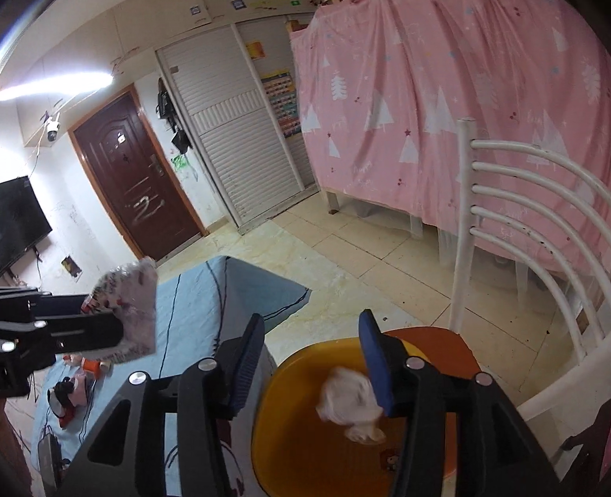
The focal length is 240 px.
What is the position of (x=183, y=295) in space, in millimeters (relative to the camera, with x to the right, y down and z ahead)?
(-174, 65, 310)

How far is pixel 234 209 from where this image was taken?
7.086 feet

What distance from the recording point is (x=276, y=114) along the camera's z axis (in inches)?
80.71

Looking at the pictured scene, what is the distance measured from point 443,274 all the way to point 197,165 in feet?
8.27

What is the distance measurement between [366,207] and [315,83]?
0.99 meters

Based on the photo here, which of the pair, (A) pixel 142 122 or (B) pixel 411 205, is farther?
(A) pixel 142 122

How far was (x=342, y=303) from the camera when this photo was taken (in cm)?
120.0

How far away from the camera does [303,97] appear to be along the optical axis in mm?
1490

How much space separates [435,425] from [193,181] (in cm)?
279.9

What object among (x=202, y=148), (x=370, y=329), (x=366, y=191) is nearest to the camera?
(x=370, y=329)

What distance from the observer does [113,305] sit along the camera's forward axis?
0.10 metres

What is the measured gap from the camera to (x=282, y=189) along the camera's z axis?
2338mm

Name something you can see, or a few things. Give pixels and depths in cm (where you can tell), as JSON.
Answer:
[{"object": "tiled floor", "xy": [348, 246], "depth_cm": 156.5}, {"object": "louvred wardrobe", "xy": [238, 147], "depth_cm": 197.6}, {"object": "white slatted chair", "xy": [463, 226], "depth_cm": 34.1}, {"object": "dark brown door", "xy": [135, 175], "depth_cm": 207.5}, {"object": "black screen", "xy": [13, 222]}]

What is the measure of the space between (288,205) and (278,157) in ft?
1.63

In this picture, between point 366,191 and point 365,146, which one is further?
point 366,191

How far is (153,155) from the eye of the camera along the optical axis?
6.884 feet

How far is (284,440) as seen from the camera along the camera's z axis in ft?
0.85

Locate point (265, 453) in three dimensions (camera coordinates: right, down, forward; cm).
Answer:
(-5.1, 24.7, 21.2)
